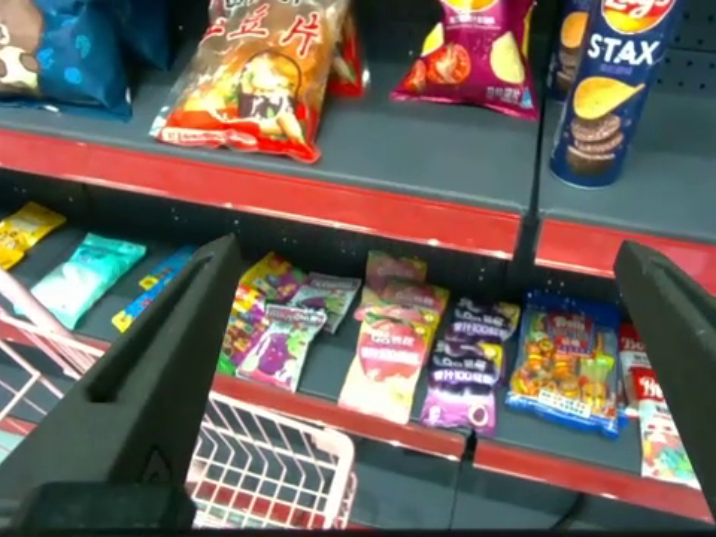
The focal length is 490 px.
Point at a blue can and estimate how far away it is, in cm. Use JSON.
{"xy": [631, 24], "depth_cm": 35.8}
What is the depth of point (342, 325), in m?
0.843
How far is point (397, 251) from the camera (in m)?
0.905
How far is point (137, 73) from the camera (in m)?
0.626
